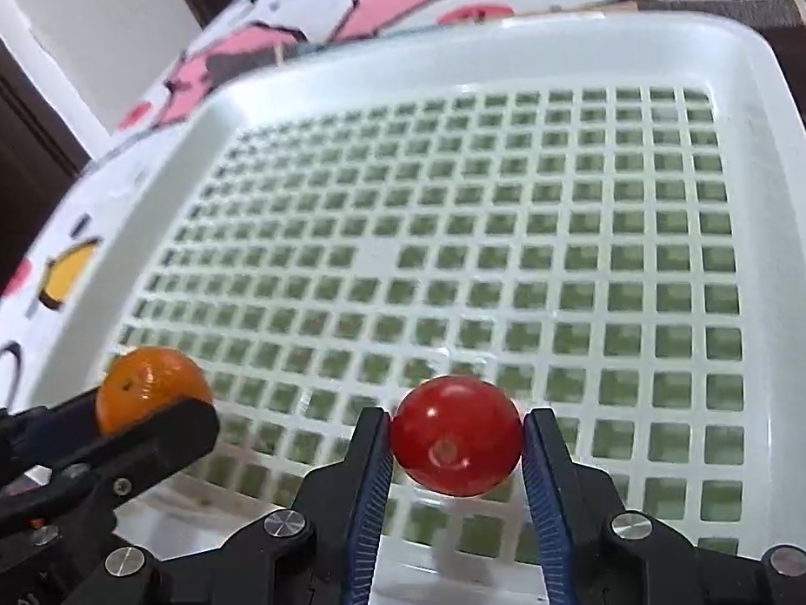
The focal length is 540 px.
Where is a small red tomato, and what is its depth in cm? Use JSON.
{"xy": [456, 429], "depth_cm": 10.5}
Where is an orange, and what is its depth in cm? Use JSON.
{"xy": [142, 382], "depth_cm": 14.3}
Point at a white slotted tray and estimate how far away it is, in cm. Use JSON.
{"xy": [586, 213], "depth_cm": 18.9}
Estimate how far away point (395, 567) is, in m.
0.13
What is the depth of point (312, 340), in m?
0.19
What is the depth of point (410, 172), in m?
0.23
